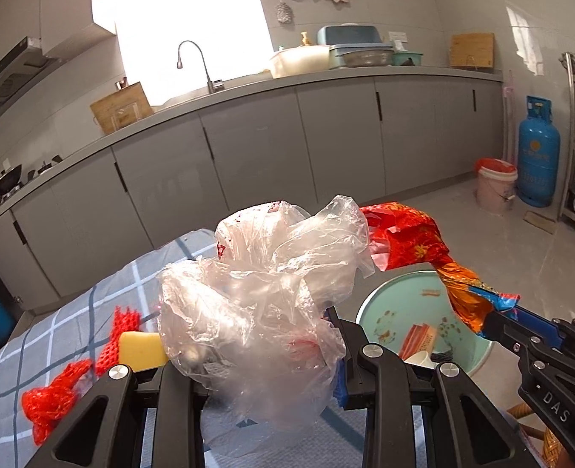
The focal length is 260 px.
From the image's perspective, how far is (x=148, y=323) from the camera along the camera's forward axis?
30.9 cm

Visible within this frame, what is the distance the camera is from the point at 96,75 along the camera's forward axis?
3.680 feet

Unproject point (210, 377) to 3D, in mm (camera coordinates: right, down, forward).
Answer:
(-22, 41, 65)

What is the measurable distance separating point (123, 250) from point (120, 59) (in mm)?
1210

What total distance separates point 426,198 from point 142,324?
61.48 inches

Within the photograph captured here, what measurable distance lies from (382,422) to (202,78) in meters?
1.660

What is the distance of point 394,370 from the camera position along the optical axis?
6.6 cm

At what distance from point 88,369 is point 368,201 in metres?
1.385

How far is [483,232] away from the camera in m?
1.046

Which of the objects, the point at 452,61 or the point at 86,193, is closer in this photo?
the point at 86,193

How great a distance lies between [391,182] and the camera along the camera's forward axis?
135.4cm

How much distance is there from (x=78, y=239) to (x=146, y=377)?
142.7 cm

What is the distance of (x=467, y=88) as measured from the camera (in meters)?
1.171

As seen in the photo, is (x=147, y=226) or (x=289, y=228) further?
(x=147, y=226)

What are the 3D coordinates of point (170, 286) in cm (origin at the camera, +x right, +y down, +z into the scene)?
(-3.7, 1.7, 7.7)

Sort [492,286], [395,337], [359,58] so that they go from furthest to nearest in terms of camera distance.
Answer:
[359,58]
[492,286]
[395,337]

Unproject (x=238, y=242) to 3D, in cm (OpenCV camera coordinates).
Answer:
(-1.9, 0.3, 10.1)

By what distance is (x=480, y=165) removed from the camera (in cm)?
112.2

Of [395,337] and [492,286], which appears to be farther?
[492,286]

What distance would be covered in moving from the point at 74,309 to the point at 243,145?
926mm

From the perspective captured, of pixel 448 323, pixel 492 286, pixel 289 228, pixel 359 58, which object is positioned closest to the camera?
pixel 289 228

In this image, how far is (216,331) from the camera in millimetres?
67

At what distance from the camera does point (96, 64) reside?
1088 millimetres
